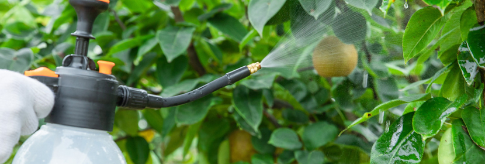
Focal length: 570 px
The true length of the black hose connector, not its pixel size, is 20.1 cm.
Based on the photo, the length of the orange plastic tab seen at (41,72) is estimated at 4.4 cm.
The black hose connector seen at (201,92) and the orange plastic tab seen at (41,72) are 20.7 cm apart.
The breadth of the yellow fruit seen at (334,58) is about 7.2 cm.
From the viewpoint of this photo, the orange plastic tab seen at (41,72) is 71.5 cm away.
